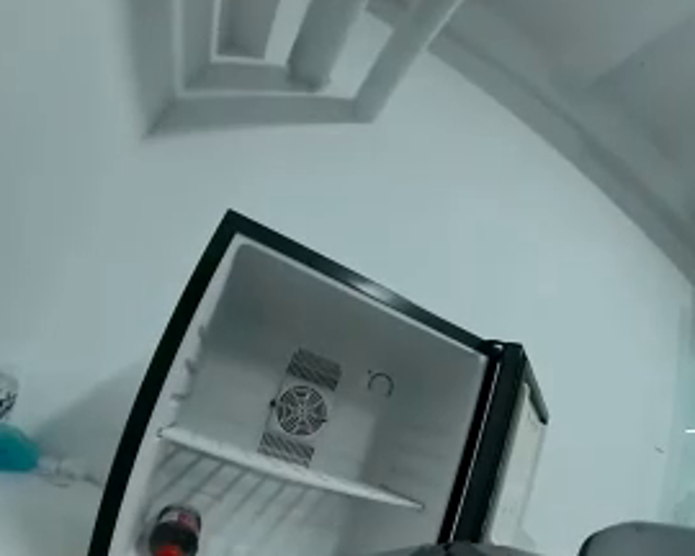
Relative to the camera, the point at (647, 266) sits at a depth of 166.3 cm.
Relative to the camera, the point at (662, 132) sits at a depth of 198.7 cm.
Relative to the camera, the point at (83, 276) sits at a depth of 85.2 cm.
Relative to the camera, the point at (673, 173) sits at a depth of 218.9 cm.
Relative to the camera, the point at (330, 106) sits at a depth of 125.1 cm.
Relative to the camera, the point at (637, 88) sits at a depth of 185.8 cm.
